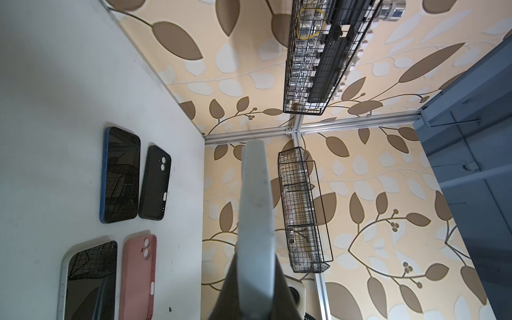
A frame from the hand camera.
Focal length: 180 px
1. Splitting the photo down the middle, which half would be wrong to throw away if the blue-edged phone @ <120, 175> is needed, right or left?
Left.
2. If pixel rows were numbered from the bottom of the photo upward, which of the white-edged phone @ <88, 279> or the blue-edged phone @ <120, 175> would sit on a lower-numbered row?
The white-edged phone.
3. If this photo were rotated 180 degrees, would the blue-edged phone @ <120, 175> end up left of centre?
No.
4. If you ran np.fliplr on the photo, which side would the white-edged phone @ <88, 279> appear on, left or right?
Right.
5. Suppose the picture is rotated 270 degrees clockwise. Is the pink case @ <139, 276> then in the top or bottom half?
Bottom.
